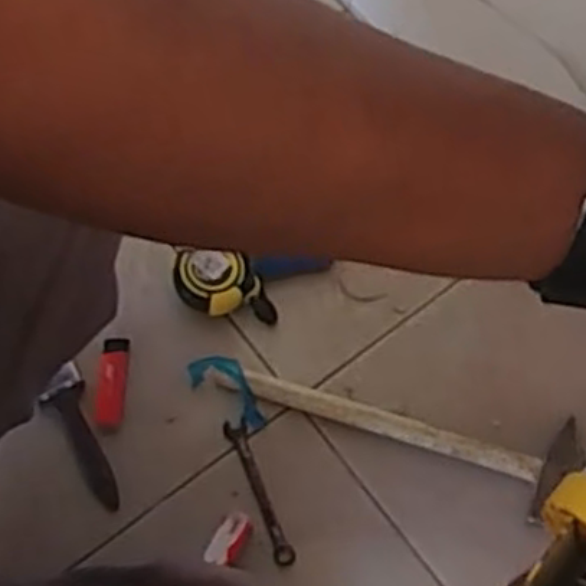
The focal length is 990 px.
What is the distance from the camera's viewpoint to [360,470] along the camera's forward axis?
0.877 meters

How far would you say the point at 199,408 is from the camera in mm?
899

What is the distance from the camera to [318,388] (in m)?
0.908

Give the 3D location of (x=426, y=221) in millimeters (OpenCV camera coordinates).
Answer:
(45, -24, 336)

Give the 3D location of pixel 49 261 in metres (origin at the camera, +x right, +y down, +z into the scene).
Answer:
(-0.143, -0.019, 0.579)

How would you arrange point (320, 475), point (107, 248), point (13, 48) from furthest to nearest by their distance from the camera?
1. point (320, 475)
2. point (107, 248)
3. point (13, 48)

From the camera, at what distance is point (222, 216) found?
33.3 centimetres

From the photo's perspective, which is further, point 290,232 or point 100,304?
point 100,304

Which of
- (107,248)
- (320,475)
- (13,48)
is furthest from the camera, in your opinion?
(320,475)

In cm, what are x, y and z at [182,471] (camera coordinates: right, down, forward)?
(-10.0, 16.1, 88.4)

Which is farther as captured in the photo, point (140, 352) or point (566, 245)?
point (140, 352)

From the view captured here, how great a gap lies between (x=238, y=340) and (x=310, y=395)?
0.292ft

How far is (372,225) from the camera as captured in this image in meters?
0.337

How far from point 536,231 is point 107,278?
0.382 metres

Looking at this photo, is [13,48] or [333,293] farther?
[333,293]

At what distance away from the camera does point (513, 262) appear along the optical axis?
1.149 ft

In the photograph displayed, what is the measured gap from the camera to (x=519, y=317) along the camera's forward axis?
3.050 ft

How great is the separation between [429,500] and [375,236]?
565 mm

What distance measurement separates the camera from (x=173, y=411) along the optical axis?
0.900 meters

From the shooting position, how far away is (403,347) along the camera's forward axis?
92.5 cm

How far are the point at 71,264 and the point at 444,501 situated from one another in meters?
0.421

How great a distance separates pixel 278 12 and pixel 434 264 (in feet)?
0.337

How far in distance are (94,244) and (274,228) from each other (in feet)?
1.012
